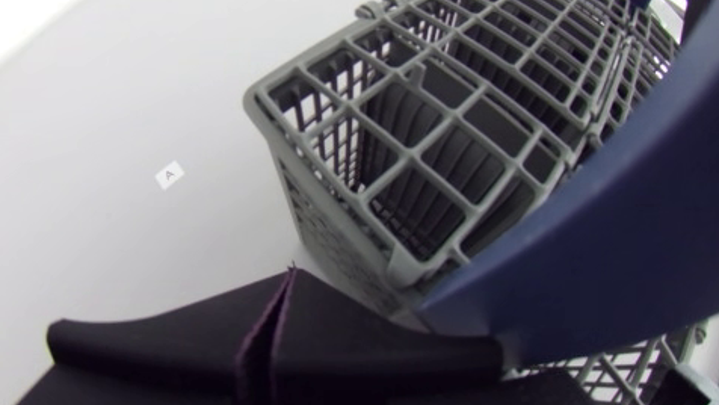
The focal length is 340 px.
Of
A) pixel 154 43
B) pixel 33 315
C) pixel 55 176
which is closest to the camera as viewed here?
pixel 33 315

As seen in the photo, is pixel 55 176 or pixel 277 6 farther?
pixel 277 6

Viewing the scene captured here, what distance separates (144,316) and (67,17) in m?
0.434

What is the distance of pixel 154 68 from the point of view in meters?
0.240

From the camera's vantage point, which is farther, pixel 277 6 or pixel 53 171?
pixel 277 6

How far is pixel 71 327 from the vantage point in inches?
1.35

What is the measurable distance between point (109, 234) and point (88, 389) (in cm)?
19.5

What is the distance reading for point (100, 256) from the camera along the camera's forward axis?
173 mm

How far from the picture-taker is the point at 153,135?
0.212 m

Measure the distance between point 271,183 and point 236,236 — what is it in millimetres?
39

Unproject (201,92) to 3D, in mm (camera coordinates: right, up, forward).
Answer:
(-118, 83, 230)

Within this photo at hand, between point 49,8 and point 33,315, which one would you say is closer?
point 33,315

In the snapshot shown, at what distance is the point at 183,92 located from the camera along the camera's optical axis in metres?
0.229

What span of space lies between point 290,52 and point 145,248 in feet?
0.602

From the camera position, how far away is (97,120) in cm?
21.5

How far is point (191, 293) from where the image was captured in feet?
0.562

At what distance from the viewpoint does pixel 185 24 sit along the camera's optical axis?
0.870ft

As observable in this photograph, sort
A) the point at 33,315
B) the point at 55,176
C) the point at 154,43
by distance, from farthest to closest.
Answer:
the point at 154,43 > the point at 55,176 > the point at 33,315

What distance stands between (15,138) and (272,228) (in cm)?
29.3

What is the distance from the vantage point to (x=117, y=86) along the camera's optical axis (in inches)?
9.07

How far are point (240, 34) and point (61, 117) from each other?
187 millimetres

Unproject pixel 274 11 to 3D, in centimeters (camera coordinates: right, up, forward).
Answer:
(-7.4, 17.7, 27.5)

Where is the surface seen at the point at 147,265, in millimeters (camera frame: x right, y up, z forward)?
(-126, -40, 175)
